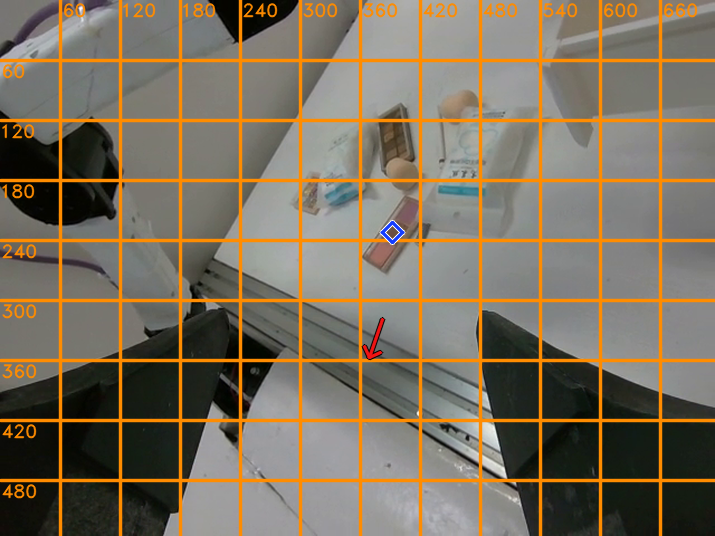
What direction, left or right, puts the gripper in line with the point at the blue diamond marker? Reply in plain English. Right for the point at the blue diamond marker.
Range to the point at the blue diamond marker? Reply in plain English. Estimated at 0.587 m.
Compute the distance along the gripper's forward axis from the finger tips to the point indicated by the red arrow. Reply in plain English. 0.175 m or so.
